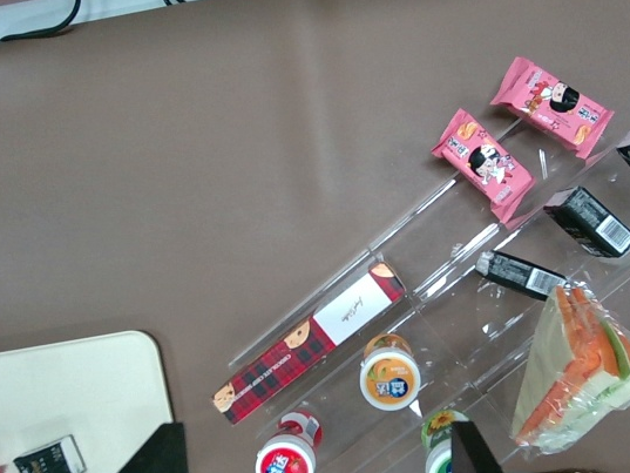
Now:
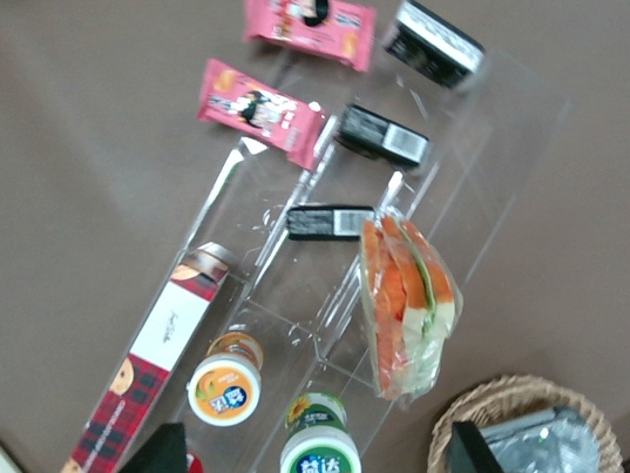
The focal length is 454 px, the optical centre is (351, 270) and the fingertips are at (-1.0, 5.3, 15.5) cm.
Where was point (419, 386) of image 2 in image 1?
[551, 444]
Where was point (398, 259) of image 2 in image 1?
[594, 328]
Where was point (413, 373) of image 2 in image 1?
[557, 430]
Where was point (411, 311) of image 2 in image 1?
[604, 374]
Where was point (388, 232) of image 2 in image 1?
[582, 303]
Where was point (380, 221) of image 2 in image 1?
[570, 290]
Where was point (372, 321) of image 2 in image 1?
[556, 369]
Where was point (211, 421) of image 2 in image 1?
[370, 400]
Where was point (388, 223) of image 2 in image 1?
[580, 295]
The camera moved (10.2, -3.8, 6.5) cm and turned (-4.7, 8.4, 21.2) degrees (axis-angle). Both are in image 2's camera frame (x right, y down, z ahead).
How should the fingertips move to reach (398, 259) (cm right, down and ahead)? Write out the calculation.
Same point in image 1: (594, 328)
Lens distortion: small
Corrected for the turn = (594, 328) rotated by (4.7, -8.4, -21.2) degrees = (513, 215)
Disparity in x = 513 - 398 = 115 px
Pixels from centre = 513 - 351 = 162 px
Depth = (focal length * move right - pixels from centre * move ahead) / disparity = (454 * 10.2 - 162 * 6.5) / 115 = (4630.8 - 1053) / 115 = 3577.8 / 115 = 31.1 cm
Right of the camera = (x - centre x) * depth / focal length = (398 - 351) * 31.1 / 454 = 3.2 cm
Down from the camera = (y - centre y) * depth / focal length = (259 - 270) * 31.1 / 454 = -0.8 cm
From the fingertips = (right, down, depth) - fingertips = (3.2, -0.8, 31.1) - (-1.0, 5.3, 15.5) = (4.2, -6.1, 15.6) cm
Would the fingertips close on that exact spot? no
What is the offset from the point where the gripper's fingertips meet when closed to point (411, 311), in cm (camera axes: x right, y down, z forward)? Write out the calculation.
Same point in image 1: (604, 374)
Lens distortion: small
Corrected for the turn = (604, 374) rotated by (4.7, -8.4, -21.2) degrees = (535, 252)
Disparity in x = 535 - 411 = 124 px
Pixels from centre = 535 - 351 = 184 px
Depth = (focal length * move right - pixels from centre * move ahead) / disparity = (454 * 10.2 - 184 * 6.5) / 124 = (4630.8 - 1196) / 124 = 3434.8 / 124 = 27.7 cm
Right of the camera = (x - centre x) * depth / focal length = (411 - 351) * 27.7 / 454 = 3.7 cm
Down from the camera = (y - centre y) * depth / focal length = (311 - 270) * 27.7 / 454 = 2.5 cm
From the fingertips = (right, down, depth) - fingertips = (3.7, 2.5, 27.7) - (-1.0, 5.3, 15.5) = (4.7, -2.8, 12.2) cm
Would the fingertips close on that exact spot? no
